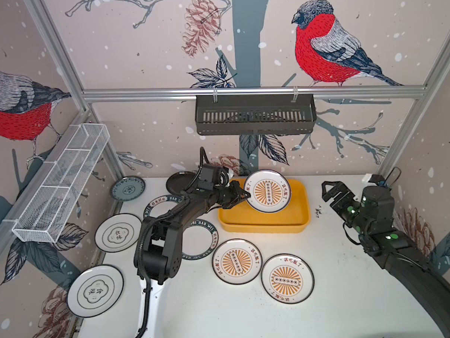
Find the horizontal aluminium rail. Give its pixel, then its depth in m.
(213, 91), 0.915 m
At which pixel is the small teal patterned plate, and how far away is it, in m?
(129, 187), 1.203 m
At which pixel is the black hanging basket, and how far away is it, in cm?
(227, 117), 107.1 cm
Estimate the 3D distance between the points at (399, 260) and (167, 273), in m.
0.481
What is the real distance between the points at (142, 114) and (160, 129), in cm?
8.2
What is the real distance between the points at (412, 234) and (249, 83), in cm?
84.3
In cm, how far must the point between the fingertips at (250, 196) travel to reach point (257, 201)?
3.4
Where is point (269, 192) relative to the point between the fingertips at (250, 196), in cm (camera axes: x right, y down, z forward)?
7.5, -1.6, 1.6
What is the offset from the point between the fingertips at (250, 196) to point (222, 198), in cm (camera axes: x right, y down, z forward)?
-9.7, 0.9, -10.8
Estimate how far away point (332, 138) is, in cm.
112.3
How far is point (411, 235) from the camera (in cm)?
106.1
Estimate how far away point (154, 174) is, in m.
1.232
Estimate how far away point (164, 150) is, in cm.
115.1
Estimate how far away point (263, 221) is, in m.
0.991
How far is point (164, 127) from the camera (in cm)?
107.7
